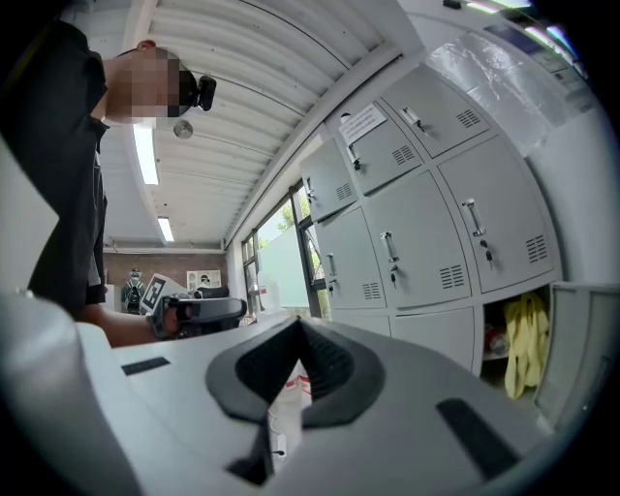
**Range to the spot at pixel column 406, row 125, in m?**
Close to 0.397 metres.

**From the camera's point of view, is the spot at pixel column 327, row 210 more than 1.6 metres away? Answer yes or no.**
no

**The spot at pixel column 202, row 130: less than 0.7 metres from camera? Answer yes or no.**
no

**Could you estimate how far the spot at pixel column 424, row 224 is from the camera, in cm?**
39.1 centimetres or so.

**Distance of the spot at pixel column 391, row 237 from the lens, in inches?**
Estimated at 18.8 inches.

